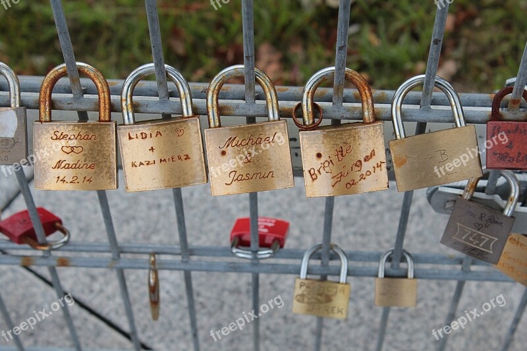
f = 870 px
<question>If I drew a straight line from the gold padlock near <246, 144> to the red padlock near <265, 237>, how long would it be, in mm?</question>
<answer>Estimated: 129 millimetres.</answer>
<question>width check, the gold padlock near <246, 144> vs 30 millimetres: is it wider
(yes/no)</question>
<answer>Yes.</answer>
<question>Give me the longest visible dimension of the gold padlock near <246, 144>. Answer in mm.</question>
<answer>close to 68 millimetres</answer>
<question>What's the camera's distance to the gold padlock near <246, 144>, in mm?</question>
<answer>465 millimetres or so.</answer>
